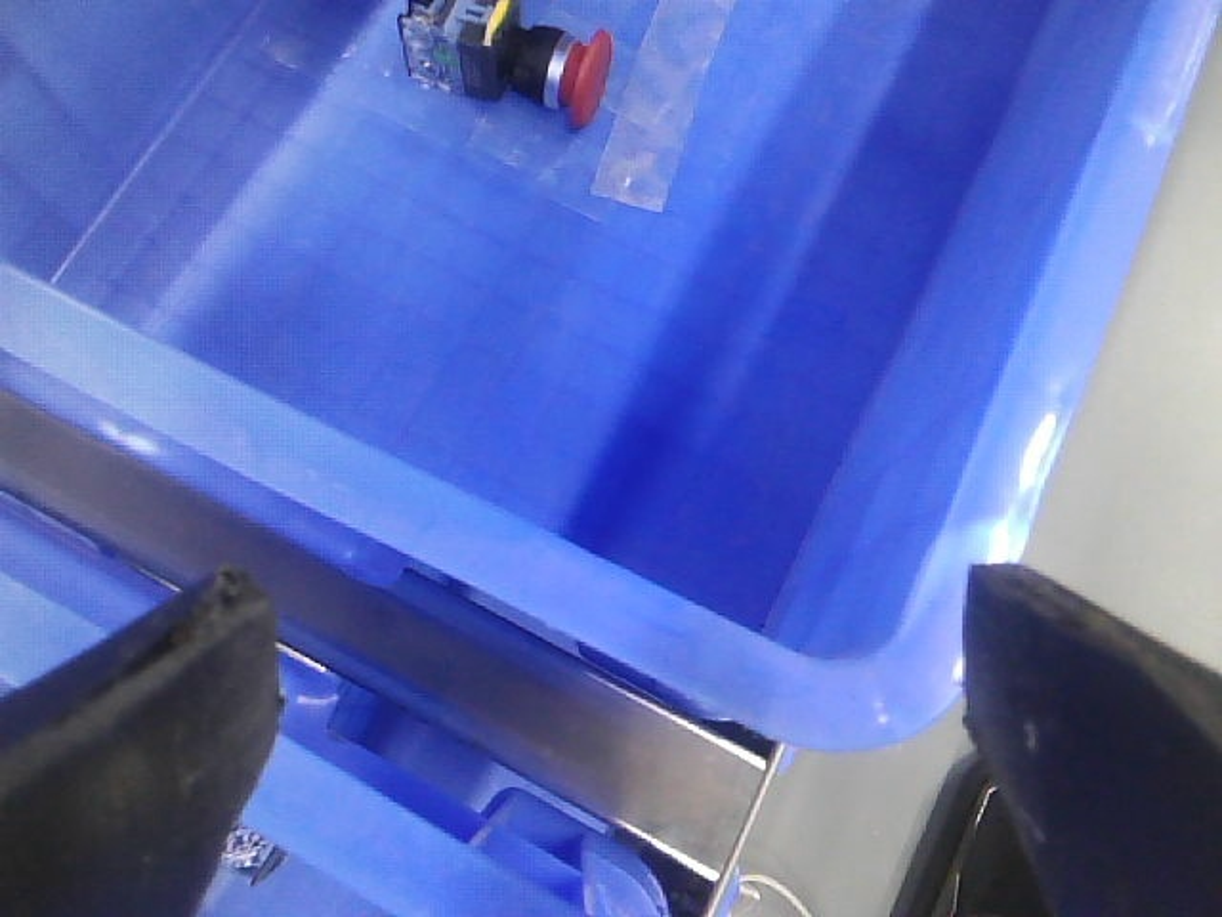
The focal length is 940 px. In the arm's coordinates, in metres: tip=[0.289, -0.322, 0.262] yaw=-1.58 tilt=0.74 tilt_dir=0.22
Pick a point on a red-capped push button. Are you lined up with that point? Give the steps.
Red-capped push button: pixel (583, 85)
Where the gripper would land if lowered vertically: (715, 747)
Error right in the picture ~ -0.047 m
Error up in the picture ~ 0.247 m
Picture right, in the arm's axes = (cos(yaw), sin(yaw)) = (cos(-1.58), sin(-1.58)) = (-0.009, -1.000)
Picture up, in the arm's axes = (-sin(yaw), cos(yaw)) = (1.000, -0.009)
Move = error right * picture right + error up * picture up = -0.047 * (-0.009, -1.000) + 0.247 * (1.000, -0.009) = (0.247, 0.045) m
Target = tip + move = (0.289, -0.322) + (0.247, 0.045) = (0.536, -0.277) m
Distance to move = sqrt(0.247**2 + 0.045**2) = 0.251 m
Lined up (within 0.02 m)? 0.251 >= 0.02, so no
